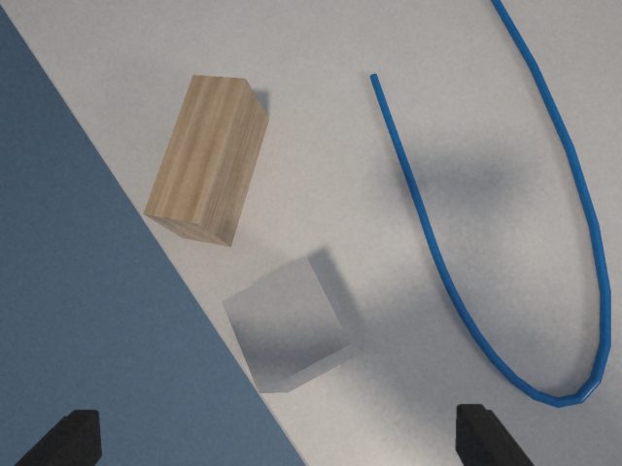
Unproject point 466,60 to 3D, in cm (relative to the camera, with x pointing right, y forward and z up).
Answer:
(10.2, 30.4, 11.3)

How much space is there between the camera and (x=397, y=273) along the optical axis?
0.27 m

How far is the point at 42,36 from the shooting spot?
0.41 m

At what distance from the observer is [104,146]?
0.35 metres

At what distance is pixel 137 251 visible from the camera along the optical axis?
56.10 inches

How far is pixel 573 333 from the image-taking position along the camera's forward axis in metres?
0.24

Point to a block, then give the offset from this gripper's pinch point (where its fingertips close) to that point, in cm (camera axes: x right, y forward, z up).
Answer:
(291,327), offset (-0.1, 9.5, 0.9)

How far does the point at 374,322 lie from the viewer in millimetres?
265

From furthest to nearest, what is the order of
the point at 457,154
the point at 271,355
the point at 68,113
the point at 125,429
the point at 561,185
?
the point at 68,113
the point at 125,429
the point at 457,154
the point at 561,185
the point at 271,355

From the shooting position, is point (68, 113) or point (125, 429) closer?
point (125, 429)

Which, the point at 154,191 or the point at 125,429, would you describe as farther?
the point at 125,429

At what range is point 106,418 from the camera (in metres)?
1.28

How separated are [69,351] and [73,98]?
3.978 ft

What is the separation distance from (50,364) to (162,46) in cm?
131.0

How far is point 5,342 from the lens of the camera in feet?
4.70

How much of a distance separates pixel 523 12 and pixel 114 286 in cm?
135.8

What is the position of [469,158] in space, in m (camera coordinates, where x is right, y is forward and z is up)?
(0.097, 0.283, 0.045)

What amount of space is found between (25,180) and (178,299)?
775mm
